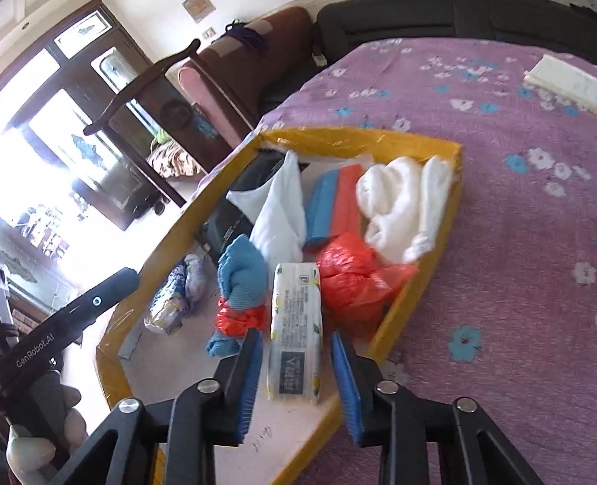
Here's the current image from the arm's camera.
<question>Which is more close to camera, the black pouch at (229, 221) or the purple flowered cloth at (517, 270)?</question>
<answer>the purple flowered cloth</answer>
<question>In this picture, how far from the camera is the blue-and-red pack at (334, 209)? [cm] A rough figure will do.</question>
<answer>20 centimeters</answer>
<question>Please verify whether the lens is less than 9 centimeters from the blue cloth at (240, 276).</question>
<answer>no</answer>
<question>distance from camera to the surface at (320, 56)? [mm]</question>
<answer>1329 millimeters</answer>
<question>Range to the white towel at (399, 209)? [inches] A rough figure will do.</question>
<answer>6 inches</answer>
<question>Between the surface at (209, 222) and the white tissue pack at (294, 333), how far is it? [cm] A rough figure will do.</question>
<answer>17 centimeters</answer>
